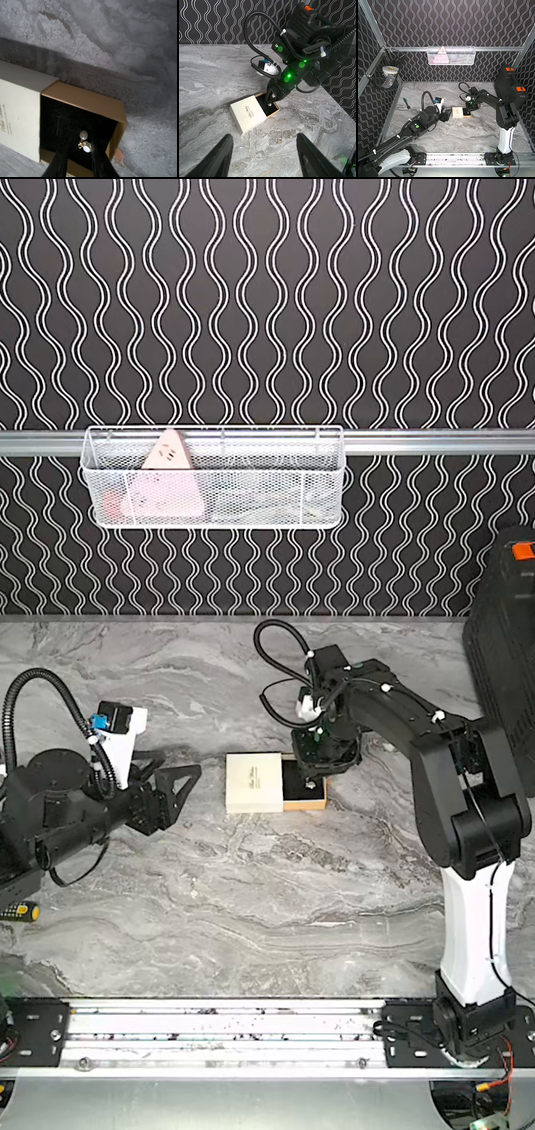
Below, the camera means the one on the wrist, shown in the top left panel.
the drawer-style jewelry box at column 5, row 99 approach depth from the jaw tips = 17 mm
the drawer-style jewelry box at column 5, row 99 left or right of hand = left
